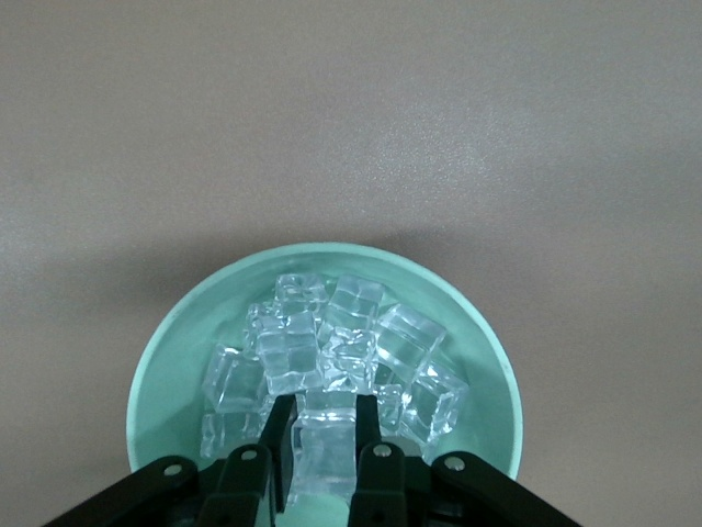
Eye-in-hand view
1. If the arm reached for the image centre instead of the green bowl seen at (x=167, y=400), which way would it be off from the green bowl seen at (x=167, y=400), left or right?
right
2. Which way should the wrist camera pan, left or right, to push the green bowl seen at (x=167, y=400) out of the image soonest?
right
